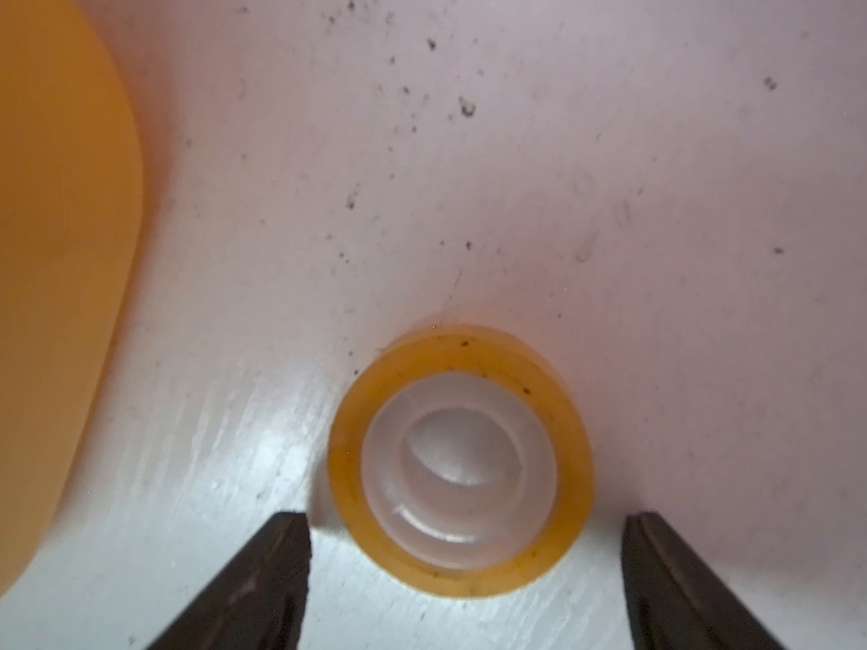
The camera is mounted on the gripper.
[request] Does the yellow-orange tape roll fit in 4 centimeters of space side to side?
A. Yes
B. No
[reply] B
[request] Compute the norm of the vector from the white table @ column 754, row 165 to the yellow-orange tape roll @ column 458, row 347.
A. 1.7 centimeters
B. 6.4 centimeters
C. 3.3 centimeters
[reply] B
